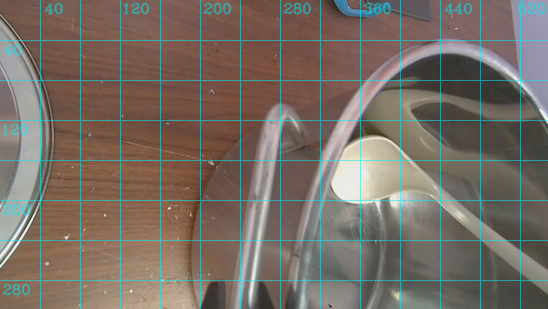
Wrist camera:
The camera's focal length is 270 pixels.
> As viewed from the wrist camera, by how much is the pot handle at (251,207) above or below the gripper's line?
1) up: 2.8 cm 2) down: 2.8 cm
1
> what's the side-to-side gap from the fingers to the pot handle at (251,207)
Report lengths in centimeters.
Right: 0.5 cm
